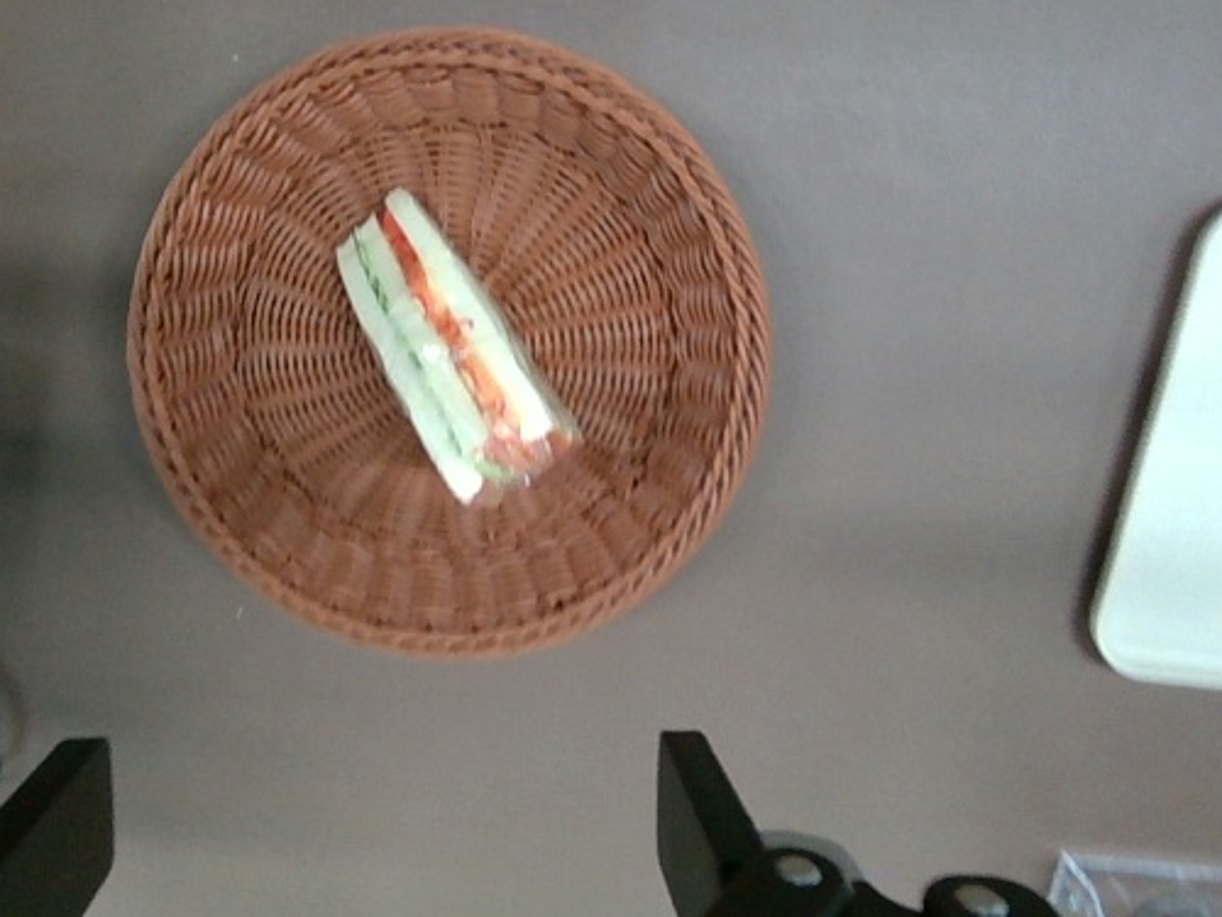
Swinging the camera to the right, is the flat cream tray at pixel (1215, 482) lost from view earlier or later than the middle of the current shot? Answer: Later.
In a selfie-style mirrored version of this photo, is the flat cream tray at pixel (1215, 482) on the right side? Answer: No.
Would the round reddish-brown wicker basket at pixel (272, 194) sit on the right once the photo is rotated through 180 degrees? Answer: Yes.
